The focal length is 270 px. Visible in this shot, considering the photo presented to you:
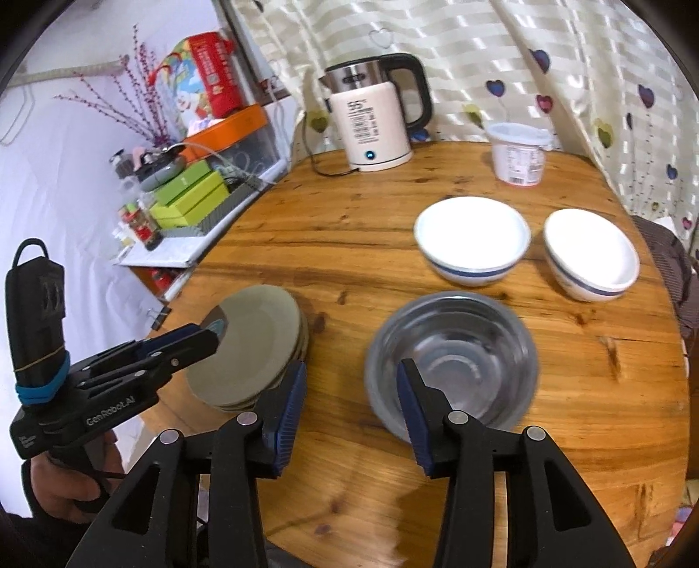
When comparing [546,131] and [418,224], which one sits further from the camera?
[546,131]

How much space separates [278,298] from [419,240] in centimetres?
15.7

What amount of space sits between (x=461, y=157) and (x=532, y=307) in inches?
15.24

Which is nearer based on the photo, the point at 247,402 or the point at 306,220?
the point at 247,402

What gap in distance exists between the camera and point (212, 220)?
1.845ft

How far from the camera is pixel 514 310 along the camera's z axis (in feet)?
0.74

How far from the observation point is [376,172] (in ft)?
1.64

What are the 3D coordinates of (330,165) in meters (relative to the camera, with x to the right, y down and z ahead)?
(-0.046, -0.318, 0.597)

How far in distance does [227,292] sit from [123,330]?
3.260ft

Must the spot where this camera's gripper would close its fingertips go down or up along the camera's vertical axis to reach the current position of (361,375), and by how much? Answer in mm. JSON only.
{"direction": "down", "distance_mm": 35}

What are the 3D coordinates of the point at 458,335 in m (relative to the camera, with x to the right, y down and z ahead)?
(0.095, 0.034, 0.216)

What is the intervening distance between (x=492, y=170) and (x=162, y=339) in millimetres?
542

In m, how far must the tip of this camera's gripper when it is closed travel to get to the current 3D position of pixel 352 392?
0.11

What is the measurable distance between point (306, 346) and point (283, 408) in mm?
174

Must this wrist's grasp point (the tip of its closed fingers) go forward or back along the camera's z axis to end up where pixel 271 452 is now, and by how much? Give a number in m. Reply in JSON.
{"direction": "back", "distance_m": 0.062}

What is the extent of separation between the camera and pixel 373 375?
0.623 ft

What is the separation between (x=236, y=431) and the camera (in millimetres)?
70

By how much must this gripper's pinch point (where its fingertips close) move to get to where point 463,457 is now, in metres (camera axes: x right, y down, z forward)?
(0.030, 0.007, -0.071)

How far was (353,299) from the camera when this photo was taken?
297 millimetres

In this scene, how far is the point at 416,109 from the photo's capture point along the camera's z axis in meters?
0.46

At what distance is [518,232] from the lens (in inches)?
8.45

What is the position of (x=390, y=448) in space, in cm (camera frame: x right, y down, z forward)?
(3.2, 11.9, 18.4)

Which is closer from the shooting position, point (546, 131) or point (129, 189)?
point (546, 131)

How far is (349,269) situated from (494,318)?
18.7 centimetres

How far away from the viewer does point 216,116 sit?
558mm

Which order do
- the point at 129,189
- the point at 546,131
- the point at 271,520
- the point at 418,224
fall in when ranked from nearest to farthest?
the point at 271,520 → the point at 418,224 → the point at 546,131 → the point at 129,189

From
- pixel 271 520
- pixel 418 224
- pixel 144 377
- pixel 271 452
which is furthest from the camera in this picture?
pixel 418 224
